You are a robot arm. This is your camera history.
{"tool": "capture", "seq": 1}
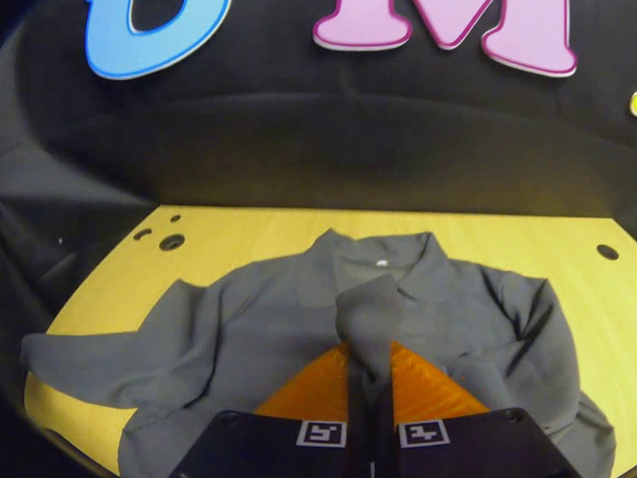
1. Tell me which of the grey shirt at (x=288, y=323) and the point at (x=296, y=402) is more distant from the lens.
The grey shirt at (x=288, y=323).
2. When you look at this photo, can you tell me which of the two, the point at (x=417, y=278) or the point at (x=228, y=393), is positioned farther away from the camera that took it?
The point at (x=417, y=278).
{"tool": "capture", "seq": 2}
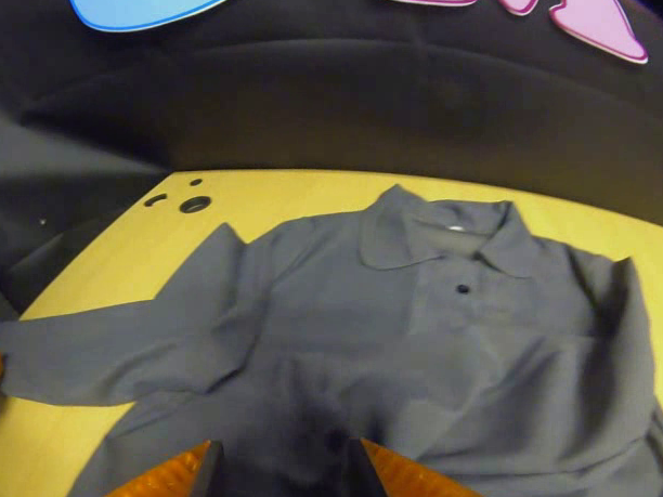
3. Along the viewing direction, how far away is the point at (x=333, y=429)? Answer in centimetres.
21.1 cm.
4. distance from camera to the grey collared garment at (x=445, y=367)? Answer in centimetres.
25.2 cm.
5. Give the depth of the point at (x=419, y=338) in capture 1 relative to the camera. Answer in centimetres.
29.3 cm.
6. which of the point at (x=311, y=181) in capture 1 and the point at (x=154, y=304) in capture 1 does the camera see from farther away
The point at (x=311, y=181) in capture 1.
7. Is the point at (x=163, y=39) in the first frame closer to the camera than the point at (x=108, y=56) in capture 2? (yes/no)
Yes.
